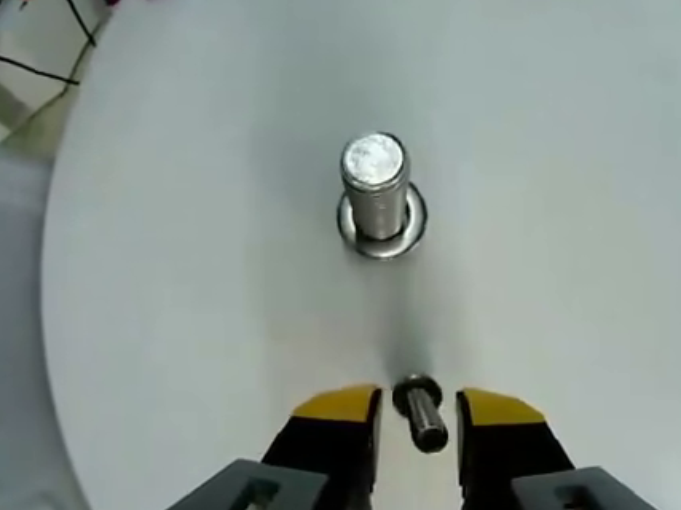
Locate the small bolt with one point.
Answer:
(425, 419)

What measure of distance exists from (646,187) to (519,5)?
0.522ft

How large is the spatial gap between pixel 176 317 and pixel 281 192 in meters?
0.083

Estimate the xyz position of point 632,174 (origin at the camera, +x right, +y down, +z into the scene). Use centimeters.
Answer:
(16.4, -4.6, 13.6)

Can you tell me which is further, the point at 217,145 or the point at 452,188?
the point at 217,145

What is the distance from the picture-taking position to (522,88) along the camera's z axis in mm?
156

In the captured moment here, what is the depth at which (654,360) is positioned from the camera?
4.50 inches

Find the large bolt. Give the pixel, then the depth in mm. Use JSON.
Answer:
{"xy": [378, 190], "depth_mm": 86}

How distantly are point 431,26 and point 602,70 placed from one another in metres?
0.122

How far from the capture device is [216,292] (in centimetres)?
15.6

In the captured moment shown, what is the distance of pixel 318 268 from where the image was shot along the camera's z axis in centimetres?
15.1

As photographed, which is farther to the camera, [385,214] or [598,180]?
[598,180]

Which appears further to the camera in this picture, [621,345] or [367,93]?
[367,93]

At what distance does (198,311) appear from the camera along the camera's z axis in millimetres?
155

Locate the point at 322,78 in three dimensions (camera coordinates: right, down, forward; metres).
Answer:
(-0.013, -0.098, 0.173)

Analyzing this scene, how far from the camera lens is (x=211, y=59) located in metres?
0.190

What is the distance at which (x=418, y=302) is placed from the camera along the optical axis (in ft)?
0.464

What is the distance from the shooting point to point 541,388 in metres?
0.125

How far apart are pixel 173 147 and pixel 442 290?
0.557 ft
